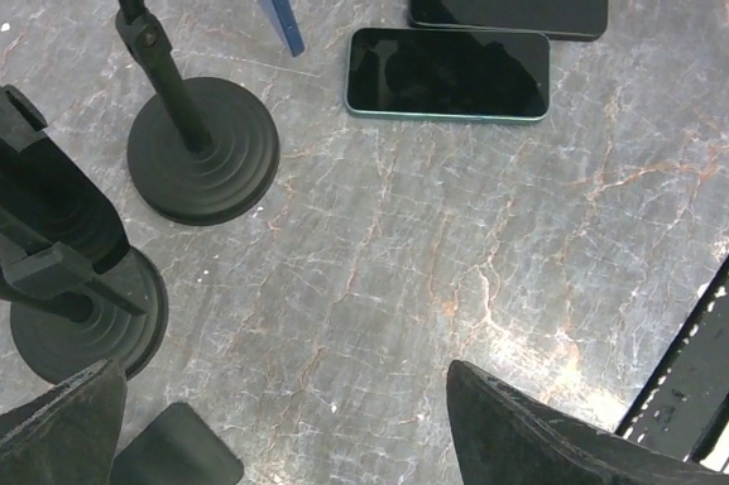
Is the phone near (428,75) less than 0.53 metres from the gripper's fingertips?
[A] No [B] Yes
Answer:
B
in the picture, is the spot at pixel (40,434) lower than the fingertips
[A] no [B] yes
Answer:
B
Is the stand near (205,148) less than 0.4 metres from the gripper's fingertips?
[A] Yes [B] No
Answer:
A
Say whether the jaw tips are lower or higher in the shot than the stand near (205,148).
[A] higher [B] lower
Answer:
B
